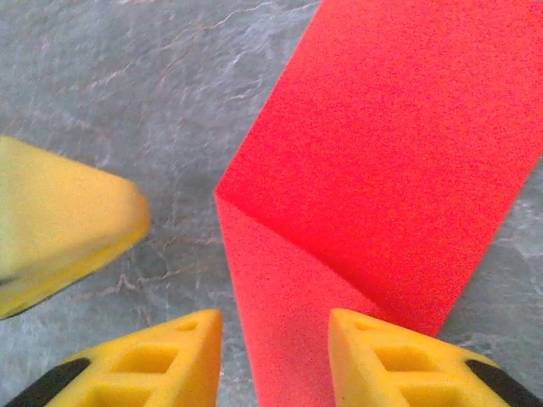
estimated depth of the paper plane seen at [382, 153]: 12.0cm
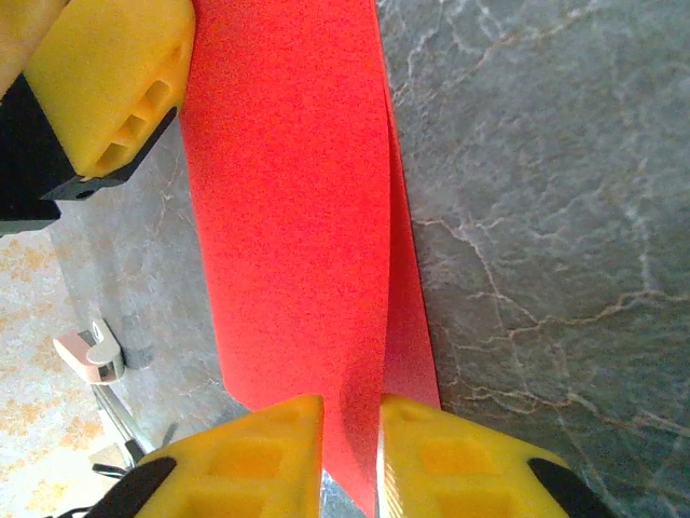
estimated depth of the paper seen at [291, 216]: 11.1cm
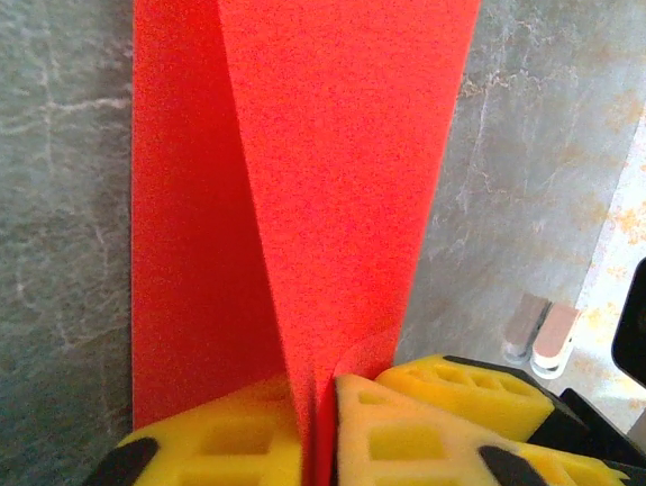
estimated depth of the paper plane seen at [337, 134]: 9.6cm
